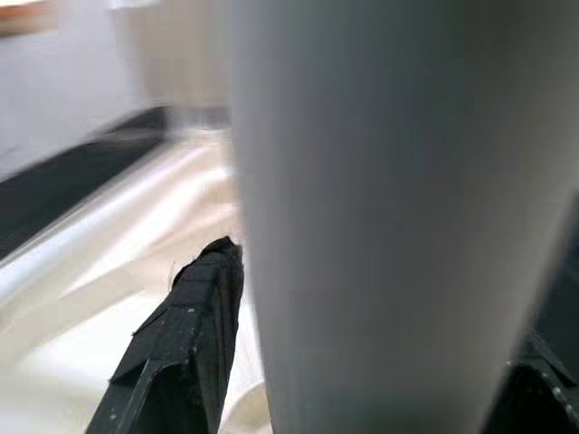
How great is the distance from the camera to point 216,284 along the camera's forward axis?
0.254 ft

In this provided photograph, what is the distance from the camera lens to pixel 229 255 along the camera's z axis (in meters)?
0.088

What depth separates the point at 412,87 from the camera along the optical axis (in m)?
0.035

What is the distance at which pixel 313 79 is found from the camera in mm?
37

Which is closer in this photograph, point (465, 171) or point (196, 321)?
point (465, 171)

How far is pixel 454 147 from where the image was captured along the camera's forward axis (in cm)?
3.7

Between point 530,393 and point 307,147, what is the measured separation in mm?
57

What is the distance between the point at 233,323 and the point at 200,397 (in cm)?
2.5

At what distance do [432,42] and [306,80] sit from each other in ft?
0.040

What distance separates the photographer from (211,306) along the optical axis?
0.072 m

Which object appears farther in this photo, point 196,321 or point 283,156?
point 196,321

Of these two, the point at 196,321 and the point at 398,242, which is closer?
the point at 398,242

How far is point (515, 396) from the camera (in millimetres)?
63

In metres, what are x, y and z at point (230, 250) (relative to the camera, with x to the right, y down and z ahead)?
(-0.015, 0.010, 0.092)

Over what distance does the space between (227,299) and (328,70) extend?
0.060m

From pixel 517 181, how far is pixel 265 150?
0.030m

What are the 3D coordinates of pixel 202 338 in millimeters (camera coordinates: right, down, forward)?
(-16, 23, 66)

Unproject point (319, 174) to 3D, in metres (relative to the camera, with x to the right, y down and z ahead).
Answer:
(0.003, -0.004, 0.041)

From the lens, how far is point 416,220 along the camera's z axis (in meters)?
0.041

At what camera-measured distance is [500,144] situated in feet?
0.127
